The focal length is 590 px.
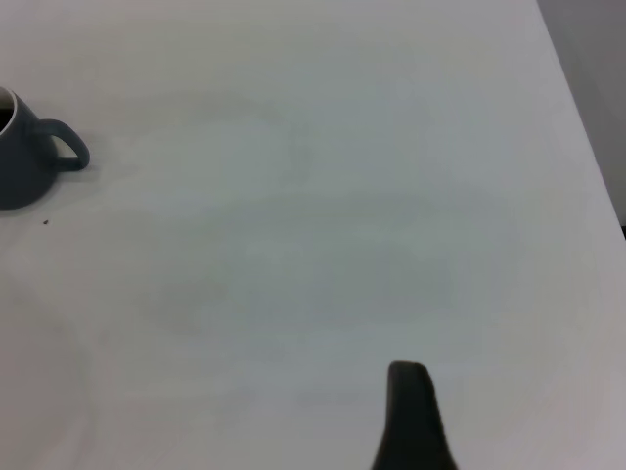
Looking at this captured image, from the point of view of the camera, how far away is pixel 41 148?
55.3 cm

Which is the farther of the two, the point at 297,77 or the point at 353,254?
the point at 297,77

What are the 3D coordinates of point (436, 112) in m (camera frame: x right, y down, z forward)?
(0.136, -0.135, 0.628)

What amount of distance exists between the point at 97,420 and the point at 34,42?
1.442 feet

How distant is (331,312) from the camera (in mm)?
513

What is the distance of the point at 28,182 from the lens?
55.8 centimetres

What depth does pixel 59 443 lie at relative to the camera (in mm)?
458

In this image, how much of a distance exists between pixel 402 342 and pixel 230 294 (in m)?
0.154

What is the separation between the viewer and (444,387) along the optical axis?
48.1cm

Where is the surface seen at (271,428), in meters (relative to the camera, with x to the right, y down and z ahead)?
(-0.028, 0.146, 0.464)

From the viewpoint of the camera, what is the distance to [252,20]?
0.694 meters

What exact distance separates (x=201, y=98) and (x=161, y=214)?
0.486 feet

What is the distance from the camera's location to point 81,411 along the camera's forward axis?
1.542ft

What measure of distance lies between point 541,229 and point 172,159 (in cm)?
36.1

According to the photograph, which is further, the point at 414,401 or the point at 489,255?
the point at 489,255

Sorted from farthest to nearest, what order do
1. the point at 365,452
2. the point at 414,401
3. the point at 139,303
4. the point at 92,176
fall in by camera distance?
the point at 92,176
the point at 139,303
the point at 365,452
the point at 414,401

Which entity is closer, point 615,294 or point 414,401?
point 414,401

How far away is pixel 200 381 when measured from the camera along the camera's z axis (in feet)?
1.582

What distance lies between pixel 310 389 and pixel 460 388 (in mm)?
120

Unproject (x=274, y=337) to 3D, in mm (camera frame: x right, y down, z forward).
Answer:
(-28, 82, 501)

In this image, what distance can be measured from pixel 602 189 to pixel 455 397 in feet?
0.859

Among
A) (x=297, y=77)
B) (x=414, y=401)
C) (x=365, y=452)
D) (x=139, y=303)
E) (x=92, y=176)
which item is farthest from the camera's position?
(x=297, y=77)

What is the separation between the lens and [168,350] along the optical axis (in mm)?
495
